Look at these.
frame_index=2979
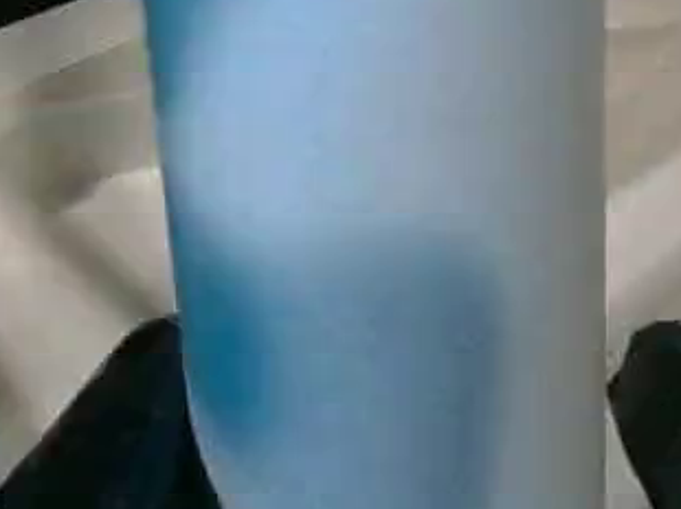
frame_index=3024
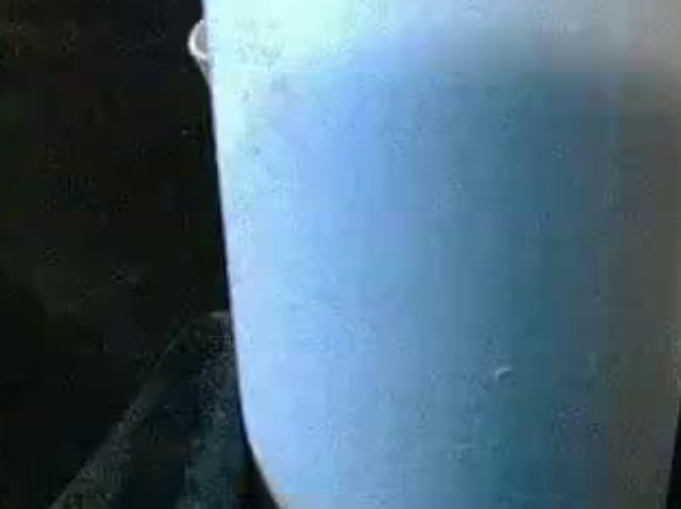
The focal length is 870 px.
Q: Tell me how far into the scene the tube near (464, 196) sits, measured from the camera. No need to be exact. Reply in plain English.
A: 0.06 m, roughly.
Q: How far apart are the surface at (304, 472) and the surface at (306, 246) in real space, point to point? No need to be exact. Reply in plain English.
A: Roughly 0.02 m.
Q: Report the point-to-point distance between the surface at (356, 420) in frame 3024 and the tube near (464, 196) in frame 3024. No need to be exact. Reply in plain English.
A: Roughly 0.02 m in a straight line.
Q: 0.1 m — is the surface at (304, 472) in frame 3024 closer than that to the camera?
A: yep
